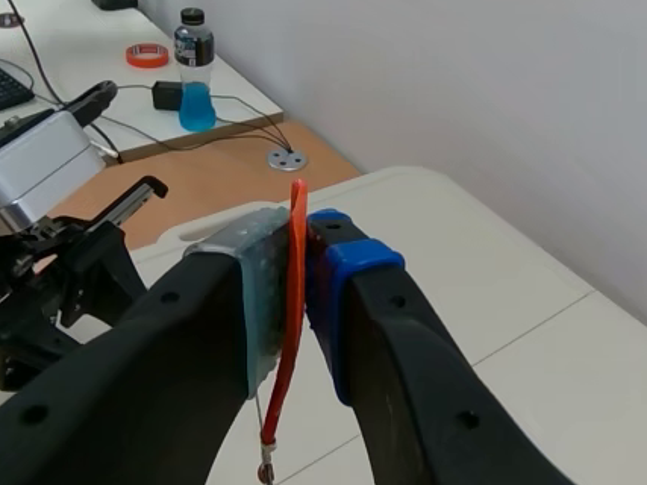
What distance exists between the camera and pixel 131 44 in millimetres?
1385

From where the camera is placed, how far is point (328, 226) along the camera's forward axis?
0.387 feet

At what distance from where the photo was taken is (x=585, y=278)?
0.749m

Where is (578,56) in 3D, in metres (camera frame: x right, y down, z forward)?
(0.289, -0.211, 0.648)

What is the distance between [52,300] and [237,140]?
896 mm

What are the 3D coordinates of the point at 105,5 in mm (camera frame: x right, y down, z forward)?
(-561, -611, 1527)

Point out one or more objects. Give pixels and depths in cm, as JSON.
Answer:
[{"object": "orange handle", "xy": [297, 285], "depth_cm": 11.9}]

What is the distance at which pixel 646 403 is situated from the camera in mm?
491

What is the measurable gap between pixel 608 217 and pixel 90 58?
1.122 meters

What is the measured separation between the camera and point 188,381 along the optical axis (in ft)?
0.290

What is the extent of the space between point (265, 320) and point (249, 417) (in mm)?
370

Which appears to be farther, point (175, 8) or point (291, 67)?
point (175, 8)

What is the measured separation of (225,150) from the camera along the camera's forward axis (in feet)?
3.632

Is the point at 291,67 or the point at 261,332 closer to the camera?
the point at 261,332

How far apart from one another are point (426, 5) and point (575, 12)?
0.778 feet

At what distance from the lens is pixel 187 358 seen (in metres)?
0.087

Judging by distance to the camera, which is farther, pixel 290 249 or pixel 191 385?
pixel 290 249

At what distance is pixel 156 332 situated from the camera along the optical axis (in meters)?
0.082
